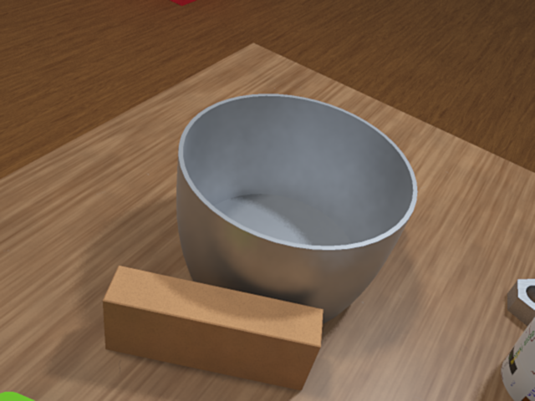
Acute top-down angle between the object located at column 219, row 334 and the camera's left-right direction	7 deg
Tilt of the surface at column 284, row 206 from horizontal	0 deg
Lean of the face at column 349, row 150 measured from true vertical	2 deg
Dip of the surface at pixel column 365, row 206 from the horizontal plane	83 deg
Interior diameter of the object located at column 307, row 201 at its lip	7.1 inches
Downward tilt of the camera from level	42 deg
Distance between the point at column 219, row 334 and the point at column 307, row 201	8.4 inches
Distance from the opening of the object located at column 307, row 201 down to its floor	4.3 inches
